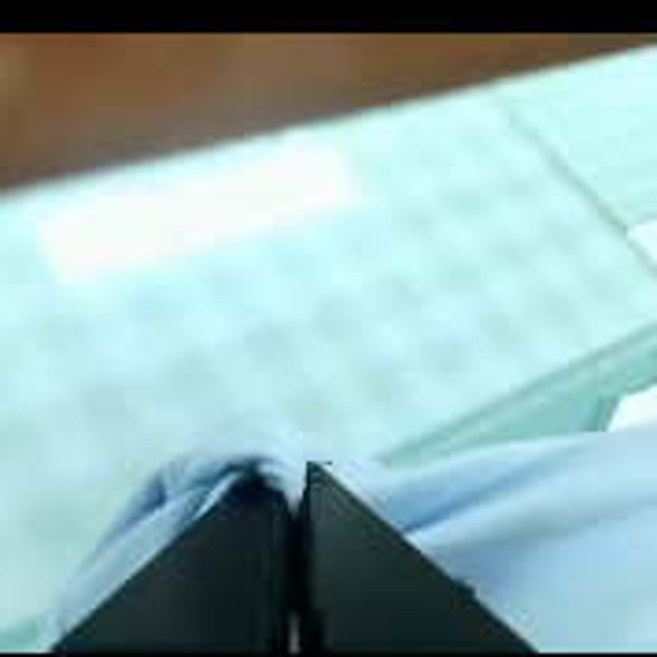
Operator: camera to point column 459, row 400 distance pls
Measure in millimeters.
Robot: Approximately 776 mm.
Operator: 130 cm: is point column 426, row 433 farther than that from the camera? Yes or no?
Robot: No.
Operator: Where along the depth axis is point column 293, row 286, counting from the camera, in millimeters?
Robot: Estimated at 789 mm.
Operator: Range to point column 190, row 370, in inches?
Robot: It's 27.8 in away.
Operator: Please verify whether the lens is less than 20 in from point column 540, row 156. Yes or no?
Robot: No.
